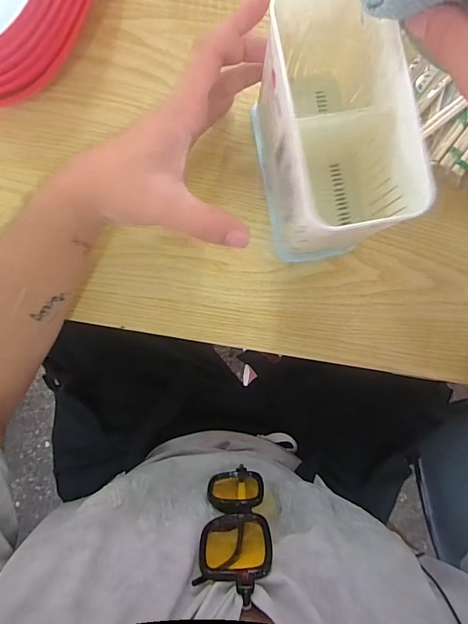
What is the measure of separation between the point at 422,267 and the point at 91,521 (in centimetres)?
33.3

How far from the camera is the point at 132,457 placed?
1.580ft

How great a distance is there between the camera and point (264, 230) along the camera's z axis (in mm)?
356

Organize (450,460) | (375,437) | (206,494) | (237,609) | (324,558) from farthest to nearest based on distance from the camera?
1. (450,460)
2. (375,437)
3. (206,494)
4. (324,558)
5. (237,609)

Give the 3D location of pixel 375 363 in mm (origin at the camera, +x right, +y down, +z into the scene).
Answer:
(127, 46, 364)

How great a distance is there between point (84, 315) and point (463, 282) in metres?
0.341

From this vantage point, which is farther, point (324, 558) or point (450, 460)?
point (450, 460)

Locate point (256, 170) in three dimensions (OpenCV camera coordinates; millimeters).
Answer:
(20, -126, 361)

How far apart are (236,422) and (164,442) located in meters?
0.125

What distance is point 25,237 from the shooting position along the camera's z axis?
0.897ft

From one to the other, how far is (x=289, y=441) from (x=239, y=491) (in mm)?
149

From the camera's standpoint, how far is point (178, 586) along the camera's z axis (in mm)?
231

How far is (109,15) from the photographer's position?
0.361m

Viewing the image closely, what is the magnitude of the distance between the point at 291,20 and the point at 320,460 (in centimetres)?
50.3

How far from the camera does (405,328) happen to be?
0.365m

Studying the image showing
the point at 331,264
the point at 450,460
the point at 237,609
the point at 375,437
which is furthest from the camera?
the point at 450,460

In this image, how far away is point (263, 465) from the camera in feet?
1.296

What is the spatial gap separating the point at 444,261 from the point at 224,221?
8.94 inches

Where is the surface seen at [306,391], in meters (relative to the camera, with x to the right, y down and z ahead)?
(0.105, 0.115, 0.590)

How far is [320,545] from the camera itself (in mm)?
259

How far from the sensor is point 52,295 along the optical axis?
0.304 meters

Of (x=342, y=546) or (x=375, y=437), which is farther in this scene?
(x=375, y=437)

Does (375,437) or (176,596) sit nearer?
(176,596)
